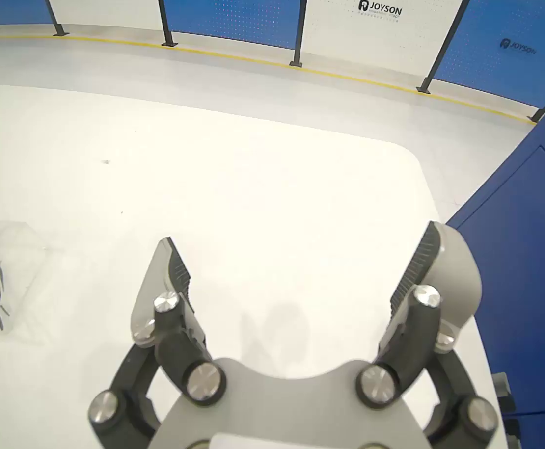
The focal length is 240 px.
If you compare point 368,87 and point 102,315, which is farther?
point 368,87

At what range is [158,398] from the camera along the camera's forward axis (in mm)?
173

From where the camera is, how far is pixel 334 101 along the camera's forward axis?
7.109 feet

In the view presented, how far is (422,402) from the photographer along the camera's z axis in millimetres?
177

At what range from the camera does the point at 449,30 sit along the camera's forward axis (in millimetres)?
2028

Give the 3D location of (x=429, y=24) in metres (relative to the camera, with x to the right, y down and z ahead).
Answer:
(1.531, -1.950, 2.058)

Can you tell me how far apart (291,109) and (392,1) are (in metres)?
1.46

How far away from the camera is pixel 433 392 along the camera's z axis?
0.18 meters

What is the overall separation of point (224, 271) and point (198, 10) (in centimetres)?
324.7

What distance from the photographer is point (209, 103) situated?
1.92 meters

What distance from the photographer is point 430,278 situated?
0.08 metres

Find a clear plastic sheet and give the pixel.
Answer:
[20, 251]

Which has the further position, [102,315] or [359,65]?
[359,65]

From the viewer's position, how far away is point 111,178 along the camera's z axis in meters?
0.32

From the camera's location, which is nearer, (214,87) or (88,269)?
(88,269)

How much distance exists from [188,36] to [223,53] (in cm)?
44.5

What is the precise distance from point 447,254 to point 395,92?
10.104ft

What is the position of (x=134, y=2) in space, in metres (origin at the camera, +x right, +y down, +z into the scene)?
(-1.513, -2.420, 2.443)
